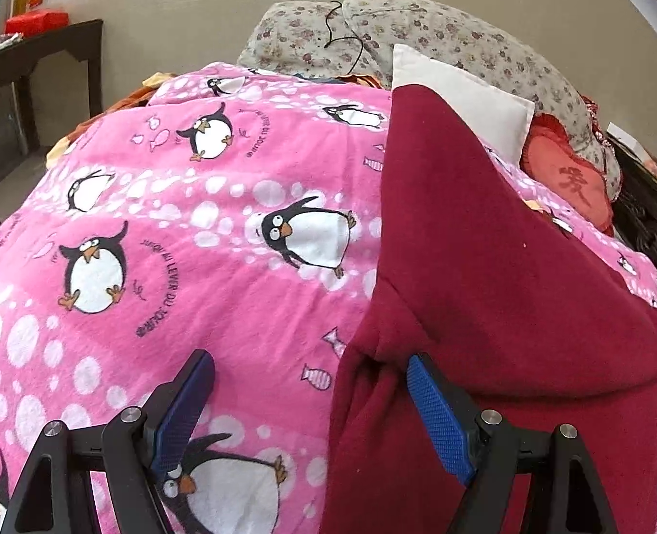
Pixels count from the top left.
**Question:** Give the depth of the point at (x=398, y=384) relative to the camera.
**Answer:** The point at (x=398, y=384) sits about 124 mm away.

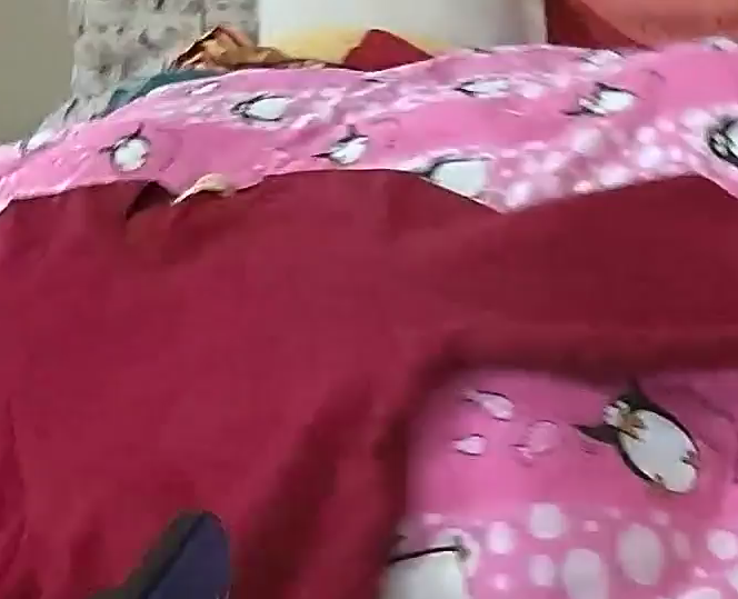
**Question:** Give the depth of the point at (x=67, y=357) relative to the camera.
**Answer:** The point at (x=67, y=357) sits about 393 mm away.

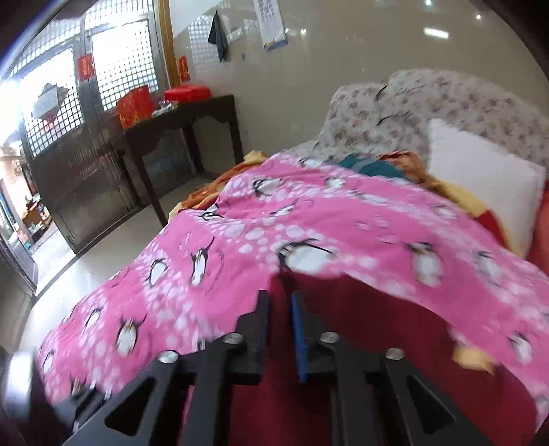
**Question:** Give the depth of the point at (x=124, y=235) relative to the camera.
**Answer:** The point at (x=124, y=235) sits about 1556 mm away.

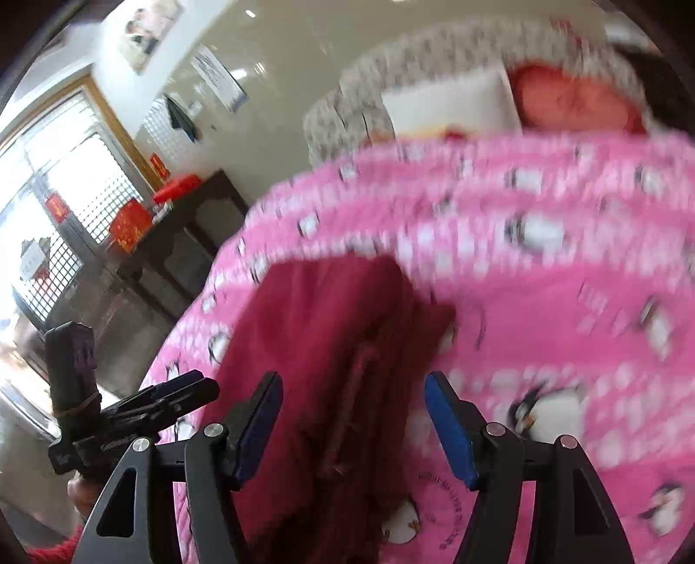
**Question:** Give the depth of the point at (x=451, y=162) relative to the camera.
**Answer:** The point at (x=451, y=162) sits about 350 mm away.

